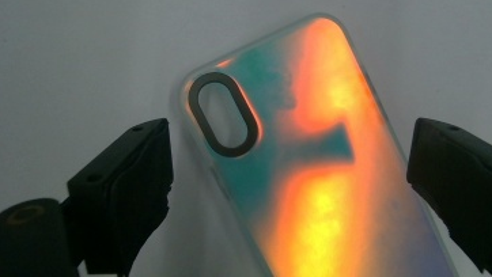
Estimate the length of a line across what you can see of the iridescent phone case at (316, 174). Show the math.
Real size ≈ 8.5 cm
Opposite edges: (229, 215), (396, 139)
Size in pixels = sqrt((396 - 229)^2 + (215 - 139)^2) = 183 px
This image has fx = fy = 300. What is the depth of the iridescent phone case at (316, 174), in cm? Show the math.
Depth = focal length * real size / size in pixels = 300 * 8.5 / 183 = 13.9 cm
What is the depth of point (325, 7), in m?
0.133
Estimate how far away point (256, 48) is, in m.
0.127
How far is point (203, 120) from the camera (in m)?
0.124
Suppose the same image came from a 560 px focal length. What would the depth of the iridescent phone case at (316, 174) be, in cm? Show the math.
Depth = focal length * real size / size in pixels = 560 * 8.5 / 183 = 26.0 cm
